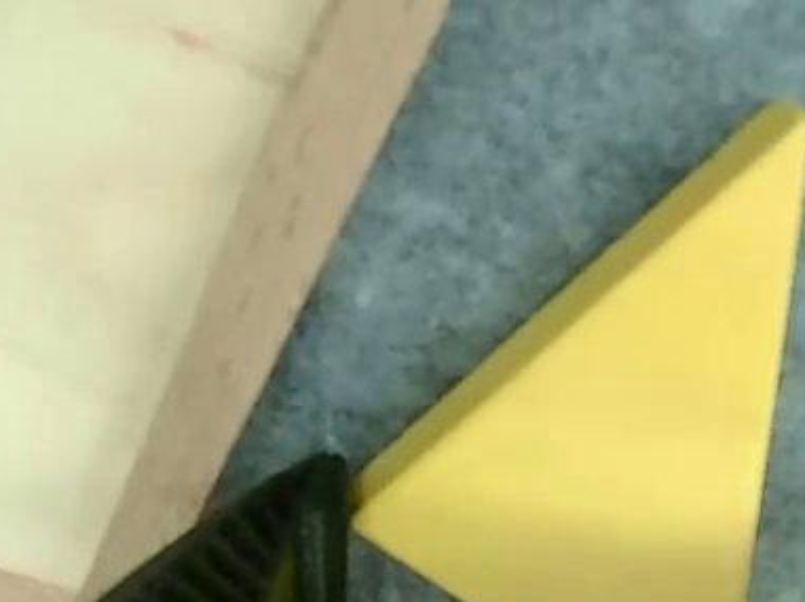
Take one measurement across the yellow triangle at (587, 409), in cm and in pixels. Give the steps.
Actual size ≈ 3.5 cm
Edge pixels: (453, 390), (771, 436)
Size in the image = √((771 − 453)² + (436 − 390)²) = 321 px
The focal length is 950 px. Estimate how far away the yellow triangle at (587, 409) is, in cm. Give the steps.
Distance = focal length × actual size / size in the image = 950 × 3.5 / 321 = 10.4 cm
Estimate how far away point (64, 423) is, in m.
0.117
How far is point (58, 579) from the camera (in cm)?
12.9
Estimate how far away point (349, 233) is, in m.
0.106
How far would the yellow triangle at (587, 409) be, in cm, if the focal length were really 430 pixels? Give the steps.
Distance = focal length × actual size / size in the image = 430 × 3.5 / 321 = 4.7 cm
